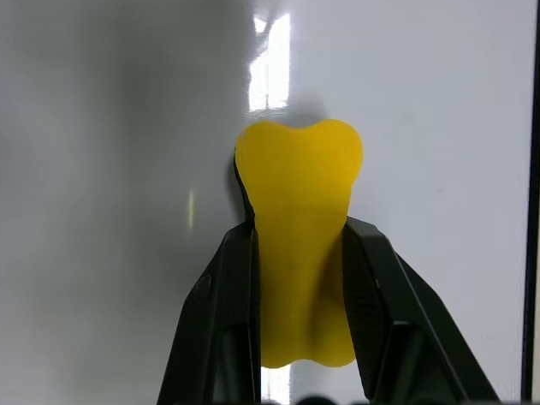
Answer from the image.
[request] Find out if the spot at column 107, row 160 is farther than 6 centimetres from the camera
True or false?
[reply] true
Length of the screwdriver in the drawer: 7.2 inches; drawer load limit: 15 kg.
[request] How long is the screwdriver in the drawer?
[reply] 7.2 inches
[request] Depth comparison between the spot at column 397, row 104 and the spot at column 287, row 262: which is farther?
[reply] spot at column 397, row 104
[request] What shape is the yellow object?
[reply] Bone
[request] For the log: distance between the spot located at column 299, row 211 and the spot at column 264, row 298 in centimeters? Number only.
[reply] 2.4
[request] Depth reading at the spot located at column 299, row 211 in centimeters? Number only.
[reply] 8.5
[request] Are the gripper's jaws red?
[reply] No, the gripper's jaws are black.
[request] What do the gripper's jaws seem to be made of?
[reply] They seem to be made of hard plastic.
